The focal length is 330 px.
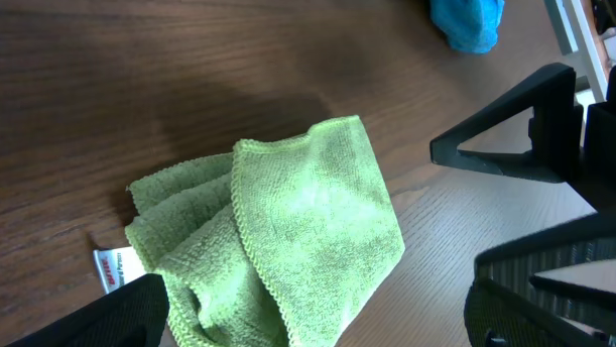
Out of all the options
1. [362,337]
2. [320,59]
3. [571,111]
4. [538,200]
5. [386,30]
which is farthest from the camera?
[538,200]

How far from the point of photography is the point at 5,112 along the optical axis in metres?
0.149

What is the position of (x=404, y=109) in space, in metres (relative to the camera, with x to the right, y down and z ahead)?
(0.097, -0.064, 0.327)

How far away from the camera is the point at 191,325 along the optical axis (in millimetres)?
146

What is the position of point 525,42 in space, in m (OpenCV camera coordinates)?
(0.392, -0.236, 0.580)

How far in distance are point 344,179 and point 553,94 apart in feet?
0.392

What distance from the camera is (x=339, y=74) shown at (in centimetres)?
28.0

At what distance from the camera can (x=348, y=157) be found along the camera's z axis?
0.203 meters

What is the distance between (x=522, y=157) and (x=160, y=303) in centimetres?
20.2

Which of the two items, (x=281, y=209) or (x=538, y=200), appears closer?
(x=281, y=209)

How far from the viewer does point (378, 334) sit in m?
0.255

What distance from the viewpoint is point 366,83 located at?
0.299 meters

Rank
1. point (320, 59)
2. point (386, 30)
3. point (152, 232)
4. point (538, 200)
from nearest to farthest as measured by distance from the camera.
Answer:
point (152, 232), point (320, 59), point (386, 30), point (538, 200)

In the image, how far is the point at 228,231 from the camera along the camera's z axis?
0.150m

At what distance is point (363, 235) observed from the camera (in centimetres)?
21.2

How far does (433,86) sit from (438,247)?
0.178 metres

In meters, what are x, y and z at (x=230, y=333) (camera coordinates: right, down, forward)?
(-0.037, 0.077, 0.157)

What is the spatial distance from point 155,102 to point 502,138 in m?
0.444

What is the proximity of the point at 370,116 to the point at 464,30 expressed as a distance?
0.198 m

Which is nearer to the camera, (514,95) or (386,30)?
(514,95)

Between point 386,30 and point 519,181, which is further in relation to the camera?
point 519,181

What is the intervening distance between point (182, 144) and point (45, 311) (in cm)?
10.1

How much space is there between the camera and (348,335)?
237mm
